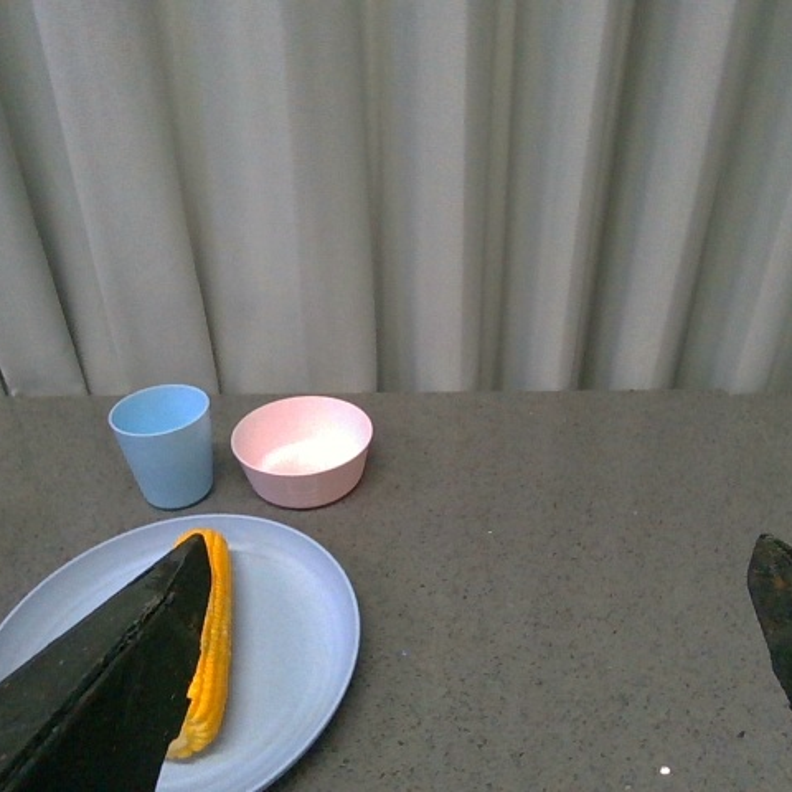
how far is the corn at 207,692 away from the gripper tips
around 31.1 cm
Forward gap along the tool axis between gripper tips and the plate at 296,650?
around 19.9 cm
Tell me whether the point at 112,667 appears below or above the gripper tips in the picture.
below
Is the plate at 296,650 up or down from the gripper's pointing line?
down
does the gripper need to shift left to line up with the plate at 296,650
yes
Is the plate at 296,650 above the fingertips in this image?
no
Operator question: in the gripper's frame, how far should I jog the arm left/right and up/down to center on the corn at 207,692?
left by 12.0 cm, down by 24.4 cm
